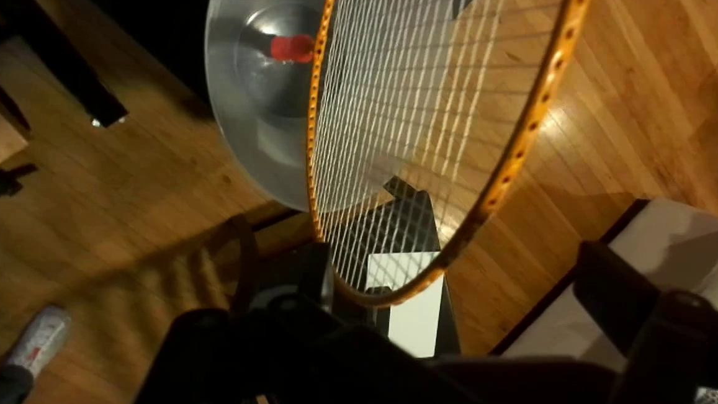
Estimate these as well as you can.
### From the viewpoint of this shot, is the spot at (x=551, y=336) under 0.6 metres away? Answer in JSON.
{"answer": false}

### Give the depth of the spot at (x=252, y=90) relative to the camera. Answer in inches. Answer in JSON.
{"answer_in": 25.5}

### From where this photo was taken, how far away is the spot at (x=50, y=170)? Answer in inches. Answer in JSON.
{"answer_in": 50.8}

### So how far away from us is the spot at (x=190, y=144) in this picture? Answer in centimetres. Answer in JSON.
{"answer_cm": 135.8}

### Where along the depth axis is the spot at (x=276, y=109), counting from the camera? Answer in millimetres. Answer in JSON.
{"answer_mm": 661}

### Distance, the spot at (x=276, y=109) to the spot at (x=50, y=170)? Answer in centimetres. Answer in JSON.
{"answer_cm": 96.9}

